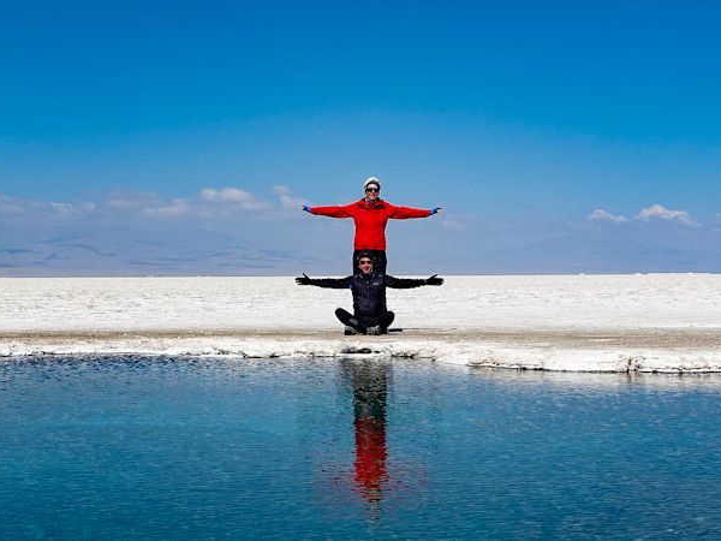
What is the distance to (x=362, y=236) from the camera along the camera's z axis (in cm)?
1808

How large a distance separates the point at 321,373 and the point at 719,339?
7.15 metres

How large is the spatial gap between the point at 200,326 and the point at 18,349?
6237 mm

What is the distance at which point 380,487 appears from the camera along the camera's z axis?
7571 millimetres

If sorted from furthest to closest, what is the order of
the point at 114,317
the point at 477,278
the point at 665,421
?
the point at 477,278
the point at 114,317
the point at 665,421

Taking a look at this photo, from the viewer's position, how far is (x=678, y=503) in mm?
7194

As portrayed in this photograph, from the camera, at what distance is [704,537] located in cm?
638

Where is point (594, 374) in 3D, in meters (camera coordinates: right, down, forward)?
(2.98, 1.33, 13.44)

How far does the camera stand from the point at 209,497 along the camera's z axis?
7.37 m

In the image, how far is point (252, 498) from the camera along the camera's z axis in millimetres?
7336

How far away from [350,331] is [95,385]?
253 inches

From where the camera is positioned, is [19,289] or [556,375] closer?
[556,375]

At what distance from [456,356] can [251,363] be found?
2956 mm

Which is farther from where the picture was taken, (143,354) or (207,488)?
(143,354)

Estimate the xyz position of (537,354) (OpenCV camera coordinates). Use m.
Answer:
(2.44, 1.15, 14.53)

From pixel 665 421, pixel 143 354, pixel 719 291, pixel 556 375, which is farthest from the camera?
pixel 719 291

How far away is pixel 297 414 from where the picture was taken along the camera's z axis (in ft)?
34.9

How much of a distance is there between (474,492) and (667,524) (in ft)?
4.52

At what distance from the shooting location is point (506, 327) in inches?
829

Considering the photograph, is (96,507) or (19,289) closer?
(96,507)

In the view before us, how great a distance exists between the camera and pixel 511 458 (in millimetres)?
8467

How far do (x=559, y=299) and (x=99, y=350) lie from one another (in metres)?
21.2

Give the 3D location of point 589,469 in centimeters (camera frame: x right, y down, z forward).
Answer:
(176, 153, 812)
